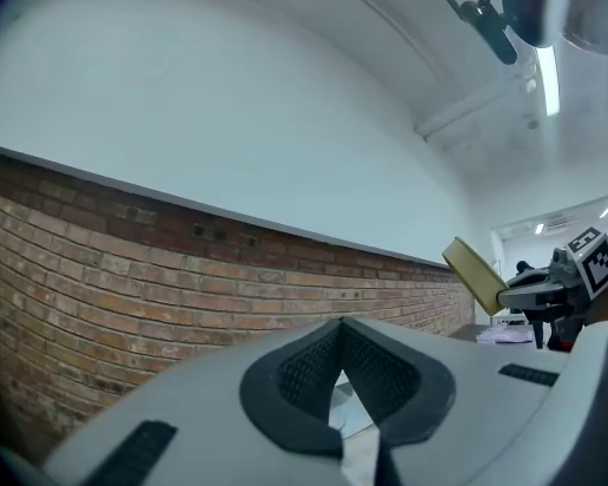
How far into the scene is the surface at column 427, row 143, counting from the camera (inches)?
61.0 in
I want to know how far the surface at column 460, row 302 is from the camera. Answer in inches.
62.3 in
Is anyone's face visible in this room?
No, nobody's face can be seen.
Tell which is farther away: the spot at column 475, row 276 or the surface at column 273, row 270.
the surface at column 273, row 270
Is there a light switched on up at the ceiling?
Yes, there is.
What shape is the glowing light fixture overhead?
It is a long, narrow strip.
